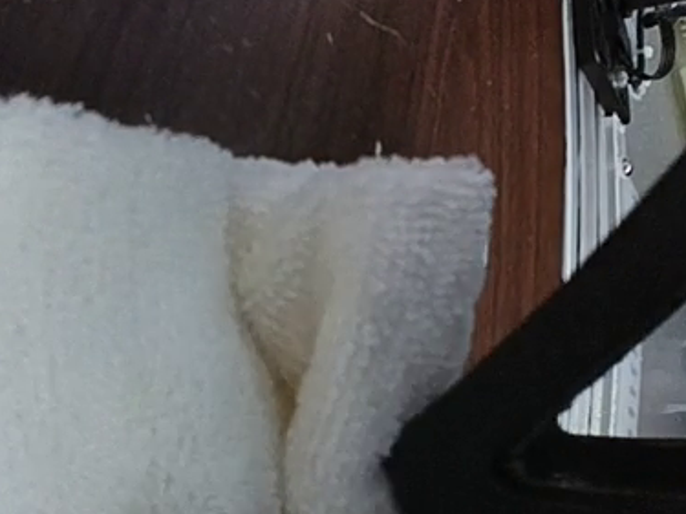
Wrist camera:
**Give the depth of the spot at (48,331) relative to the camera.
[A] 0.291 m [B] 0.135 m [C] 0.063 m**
C

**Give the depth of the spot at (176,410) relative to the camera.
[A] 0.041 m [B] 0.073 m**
B

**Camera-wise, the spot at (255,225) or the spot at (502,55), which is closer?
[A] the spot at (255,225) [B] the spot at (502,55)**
A

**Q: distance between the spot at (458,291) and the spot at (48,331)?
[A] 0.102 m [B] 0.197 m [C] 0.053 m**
C

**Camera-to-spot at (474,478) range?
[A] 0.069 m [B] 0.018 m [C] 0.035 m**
A

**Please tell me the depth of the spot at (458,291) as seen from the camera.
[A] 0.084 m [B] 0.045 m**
A

